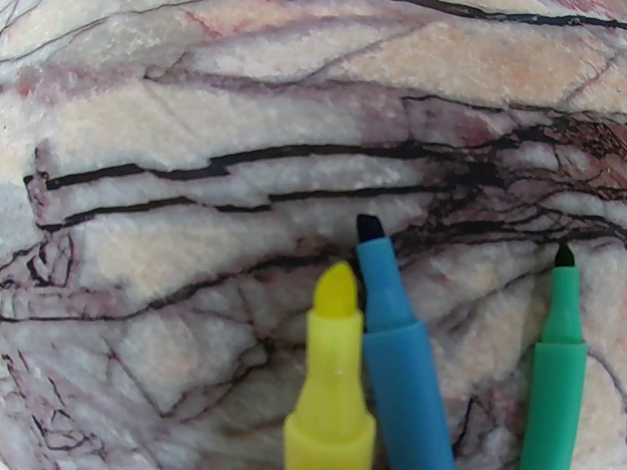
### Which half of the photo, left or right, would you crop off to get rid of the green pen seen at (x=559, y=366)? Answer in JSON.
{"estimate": "right"}

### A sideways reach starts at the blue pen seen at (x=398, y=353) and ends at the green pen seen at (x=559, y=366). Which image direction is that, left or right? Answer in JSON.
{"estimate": "right"}

